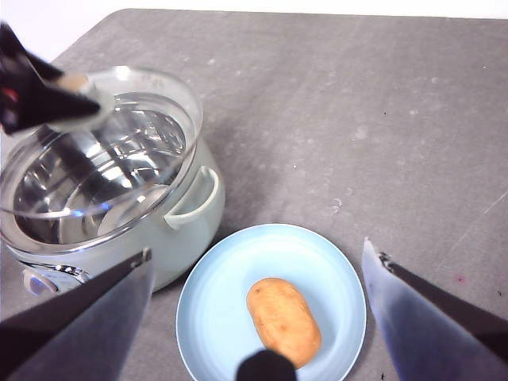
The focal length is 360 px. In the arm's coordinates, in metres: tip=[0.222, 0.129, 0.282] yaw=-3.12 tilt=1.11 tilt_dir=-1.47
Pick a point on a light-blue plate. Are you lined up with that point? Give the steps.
Light-blue plate: pixel (214, 309)
Where the gripper would land, going straight down: below the picture
Gap right in the picture: about -0.090 m
Gap up in the picture: about 0.097 m
Picture right, in the arm's axes = (cos(yaw), sin(yaw)) = (cos(-3.12), sin(-3.12)) = (-1.000, -0.022)
Picture up, in the arm's axes = (-sin(yaw), cos(yaw)) = (0.022, -1.000)
Move = gap right * picture right + gap up * picture up = -0.090 * (-1.000, -0.022) + 0.097 * (0.022, -1.000) = (0.092, -0.095) m
Goal = tip + move = (0.222, 0.129) + (0.092, -0.095) = (0.314, 0.034) m
Distance to move = sqrt(0.092^2 + (-0.095)^2) = 0.132 m
Lined up (within 0.02 m)? 0.132 >= 0.02, so no
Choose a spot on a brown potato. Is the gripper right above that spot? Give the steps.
Brown potato: pixel (282, 320)
Where the gripper would land, going straight down: below the picture
Gap right in the picture: about -0.010 m
Gap up in the picture: about 0.059 m
Picture right, in the arm's axes = (cos(yaw), sin(yaw)) = (cos(-3.12), sin(-3.12)) = (-1.000, -0.022)
Picture up, in the arm's axes = (-sin(yaw), cos(yaw)) = (0.022, -1.000)
Move = gap right * picture right + gap up * picture up = -0.010 * (-1.000, -0.022) + 0.059 * (0.022, -1.000) = (0.011, -0.059) m
Goal = tip + move = (0.222, 0.129) + (0.011, -0.059) = (0.233, 0.070) m
Distance to move = sqrt(0.011^2 + (-0.059)^2) = 0.060 m
Lined up (within 0.02 m)? 0.060 >= 0.02, so no
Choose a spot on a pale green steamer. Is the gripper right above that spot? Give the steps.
Pale green steamer: pixel (186, 229)
Where the gripper would land, going straight down: below the picture
Gap right in the picture: about -0.106 m
Gap up in the picture: about 0.148 m
Picture right, in the arm's axes = (cos(yaw), sin(yaw)) = (cos(-3.12), sin(-3.12)) = (-1.000, -0.022)
Picture up, in the arm's axes = (-sin(yaw), cos(yaw)) = (0.022, -1.000)
Move = gap right * picture right + gap up * picture up = -0.106 * (-1.000, -0.022) + 0.148 * (0.022, -1.000) = (0.109, -0.146) m
Goal = tip + move = (0.222, 0.129) + (0.109, -0.146) = (0.331, -0.017) m
Distance to move = sqrt(0.109^2 + (-0.146)^2) = 0.182 m
Lined up (within 0.02 m)? 0.182 >= 0.02, so no
